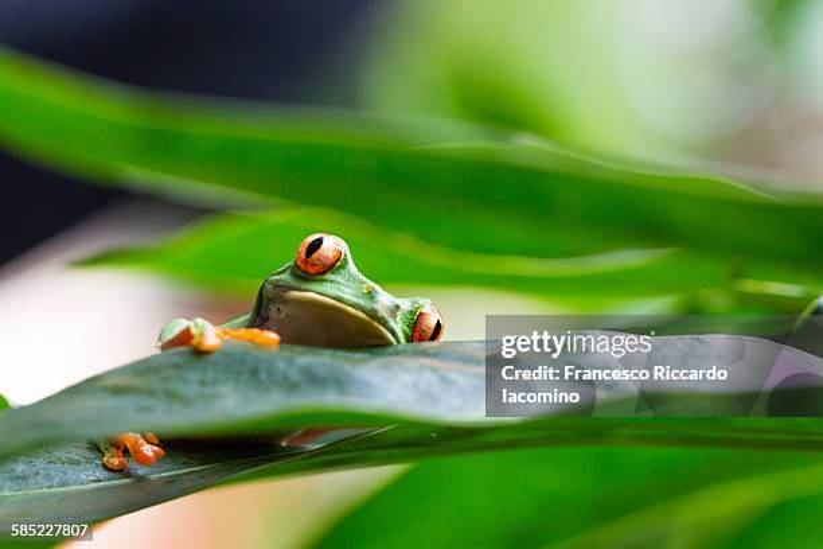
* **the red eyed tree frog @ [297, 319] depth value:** 17 centimetres
